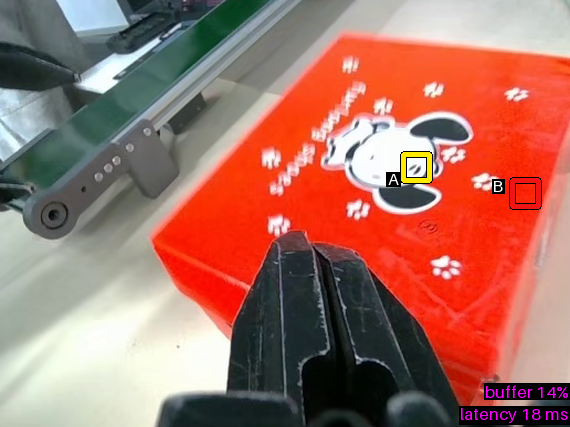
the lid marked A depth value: 7.1 inches
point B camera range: 6.3 inches
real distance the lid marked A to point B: 1.6 inches
